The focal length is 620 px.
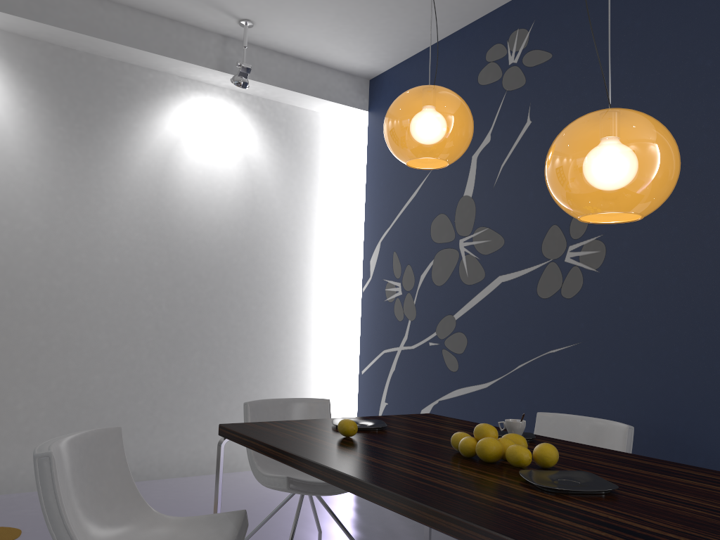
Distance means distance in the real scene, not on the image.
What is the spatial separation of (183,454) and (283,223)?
2.08 metres

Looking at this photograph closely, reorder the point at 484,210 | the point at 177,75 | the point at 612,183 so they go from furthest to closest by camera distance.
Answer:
1. the point at 177,75
2. the point at 484,210
3. the point at 612,183

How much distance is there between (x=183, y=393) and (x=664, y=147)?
13.7ft

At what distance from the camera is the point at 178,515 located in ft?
12.8

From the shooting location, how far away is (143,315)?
480 cm

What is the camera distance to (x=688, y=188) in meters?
3.14

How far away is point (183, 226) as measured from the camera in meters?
5.01

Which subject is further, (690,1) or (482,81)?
(482,81)

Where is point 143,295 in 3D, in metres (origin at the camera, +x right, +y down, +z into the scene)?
(-1.67, 0.20, 4.81)

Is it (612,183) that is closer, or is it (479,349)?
(612,183)

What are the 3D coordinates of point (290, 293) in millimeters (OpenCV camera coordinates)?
(-611, 208, 5505)

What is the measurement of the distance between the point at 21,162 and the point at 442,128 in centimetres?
342

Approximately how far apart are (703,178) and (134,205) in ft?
12.6

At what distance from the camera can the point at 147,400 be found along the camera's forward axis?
188 inches

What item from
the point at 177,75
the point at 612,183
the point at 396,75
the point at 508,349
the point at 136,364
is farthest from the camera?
the point at 396,75

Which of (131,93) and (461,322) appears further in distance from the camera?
(131,93)

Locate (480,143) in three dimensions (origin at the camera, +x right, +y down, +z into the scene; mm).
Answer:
(859, -899, 4442)

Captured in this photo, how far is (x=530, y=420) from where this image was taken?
385 cm

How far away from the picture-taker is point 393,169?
5.31 meters

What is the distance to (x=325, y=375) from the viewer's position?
5650 mm

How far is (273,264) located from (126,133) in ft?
5.16

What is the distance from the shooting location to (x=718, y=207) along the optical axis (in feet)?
9.87

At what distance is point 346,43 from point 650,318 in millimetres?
3192
